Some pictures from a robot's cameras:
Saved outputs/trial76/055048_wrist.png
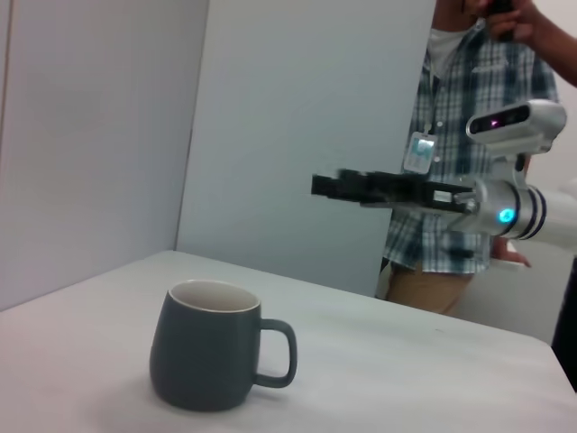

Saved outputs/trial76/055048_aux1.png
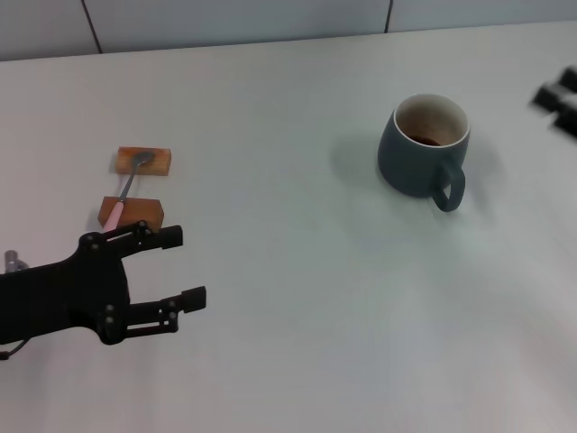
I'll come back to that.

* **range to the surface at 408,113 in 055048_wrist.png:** 93 cm
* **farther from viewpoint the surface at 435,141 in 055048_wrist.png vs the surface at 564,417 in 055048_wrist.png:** the surface at 435,141 in 055048_wrist.png
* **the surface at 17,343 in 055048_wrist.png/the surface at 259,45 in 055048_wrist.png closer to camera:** the surface at 17,343 in 055048_wrist.png
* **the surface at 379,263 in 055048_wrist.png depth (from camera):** 97 cm
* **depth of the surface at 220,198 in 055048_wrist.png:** 92 cm
